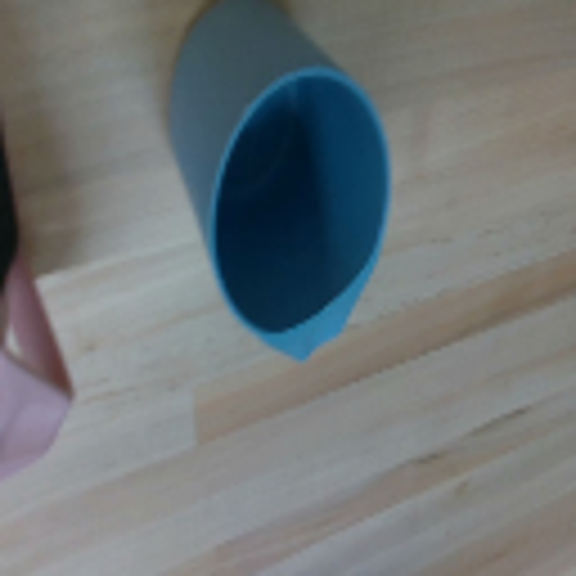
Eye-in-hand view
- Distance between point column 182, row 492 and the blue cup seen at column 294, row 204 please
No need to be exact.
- 17 cm.
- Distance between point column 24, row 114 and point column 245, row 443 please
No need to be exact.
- 21 cm.
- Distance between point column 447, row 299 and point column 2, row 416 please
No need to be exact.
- 31 cm.
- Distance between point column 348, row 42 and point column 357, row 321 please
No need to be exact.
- 14 cm.
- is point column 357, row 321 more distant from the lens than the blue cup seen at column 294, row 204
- Yep.
